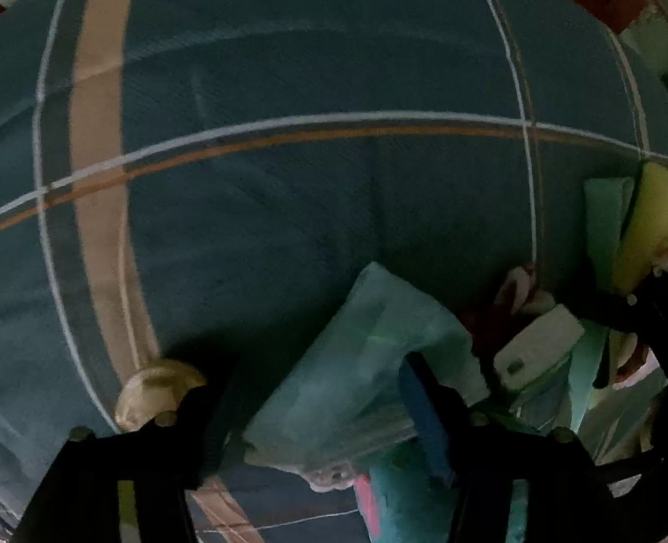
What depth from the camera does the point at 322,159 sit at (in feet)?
0.37

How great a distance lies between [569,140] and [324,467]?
224 millimetres

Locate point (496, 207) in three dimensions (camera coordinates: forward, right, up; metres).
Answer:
(0.135, 0.079, 0.031)

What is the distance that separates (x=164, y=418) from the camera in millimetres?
75

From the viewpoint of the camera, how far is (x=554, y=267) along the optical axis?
15.3 centimetres

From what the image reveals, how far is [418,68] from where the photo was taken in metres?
0.11

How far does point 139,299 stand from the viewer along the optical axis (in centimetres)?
10.6

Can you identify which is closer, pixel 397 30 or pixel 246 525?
pixel 397 30

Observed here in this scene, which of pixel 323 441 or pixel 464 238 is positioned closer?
pixel 323 441

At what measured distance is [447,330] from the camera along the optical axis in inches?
4.48

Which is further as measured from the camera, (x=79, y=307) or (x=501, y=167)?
(x=501, y=167)

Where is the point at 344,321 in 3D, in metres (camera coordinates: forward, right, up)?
(0.116, 0.004, -0.019)

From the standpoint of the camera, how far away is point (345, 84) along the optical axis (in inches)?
4.29

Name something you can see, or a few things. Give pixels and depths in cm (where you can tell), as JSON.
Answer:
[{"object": "yellow sponge", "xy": [651, 219]}, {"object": "blue plaid bedspread", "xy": [270, 57], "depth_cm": 10.0}, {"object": "teal plastic package", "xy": [362, 361], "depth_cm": 11.1}]

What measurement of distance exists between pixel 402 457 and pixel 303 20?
182mm

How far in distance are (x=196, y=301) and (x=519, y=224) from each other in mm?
157

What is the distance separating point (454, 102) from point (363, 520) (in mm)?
252

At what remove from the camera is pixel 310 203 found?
0.12 m
